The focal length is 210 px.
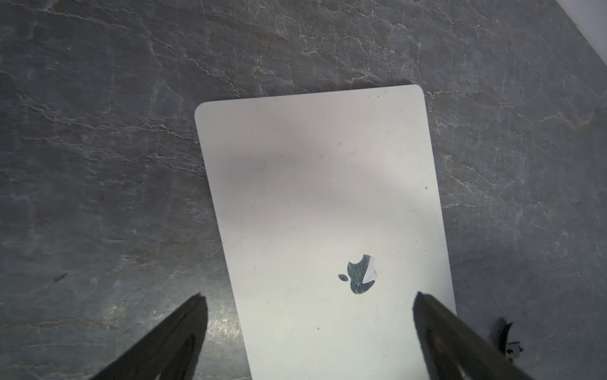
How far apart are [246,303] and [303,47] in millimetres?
202

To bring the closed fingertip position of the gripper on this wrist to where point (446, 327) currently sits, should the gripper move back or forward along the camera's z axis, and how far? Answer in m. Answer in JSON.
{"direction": "back", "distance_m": 0.020}

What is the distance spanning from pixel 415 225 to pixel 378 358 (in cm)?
12.5

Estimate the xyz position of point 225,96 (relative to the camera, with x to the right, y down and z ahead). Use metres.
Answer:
(-0.062, -0.065, 0.162)

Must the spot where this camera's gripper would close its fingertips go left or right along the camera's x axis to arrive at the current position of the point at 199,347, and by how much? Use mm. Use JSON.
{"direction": "left", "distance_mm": 45}

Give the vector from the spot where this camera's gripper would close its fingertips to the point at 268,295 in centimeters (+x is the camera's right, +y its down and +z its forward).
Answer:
(-3.0, 3.0, 7.4)

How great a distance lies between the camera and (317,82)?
0.189 metres

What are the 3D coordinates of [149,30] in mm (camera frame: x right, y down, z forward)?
(-107, -100, 146)

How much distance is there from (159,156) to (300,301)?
0.148 meters

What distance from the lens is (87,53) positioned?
135 mm

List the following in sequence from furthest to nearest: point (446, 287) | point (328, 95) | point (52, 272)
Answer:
point (446, 287)
point (328, 95)
point (52, 272)

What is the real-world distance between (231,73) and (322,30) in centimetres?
9.2

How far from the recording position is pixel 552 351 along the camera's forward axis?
12.72 inches

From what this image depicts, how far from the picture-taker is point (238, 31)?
0.166m

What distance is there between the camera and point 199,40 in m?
0.156

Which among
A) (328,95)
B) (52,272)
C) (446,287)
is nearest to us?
(52,272)

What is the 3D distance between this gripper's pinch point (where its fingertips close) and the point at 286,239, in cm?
8.2

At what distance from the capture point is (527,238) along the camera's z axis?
302 millimetres

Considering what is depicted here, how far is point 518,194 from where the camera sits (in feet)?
0.963

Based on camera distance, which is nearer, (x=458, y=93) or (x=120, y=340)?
(x=120, y=340)

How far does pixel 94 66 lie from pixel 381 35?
23.5 cm

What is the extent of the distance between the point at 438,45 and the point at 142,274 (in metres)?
0.345

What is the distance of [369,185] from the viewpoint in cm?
20.6

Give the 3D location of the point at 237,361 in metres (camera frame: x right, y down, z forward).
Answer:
(-0.053, 0.125, 0.164)

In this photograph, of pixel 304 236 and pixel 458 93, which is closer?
pixel 304 236

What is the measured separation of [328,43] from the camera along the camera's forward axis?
0.193 m

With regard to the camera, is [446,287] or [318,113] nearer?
[318,113]
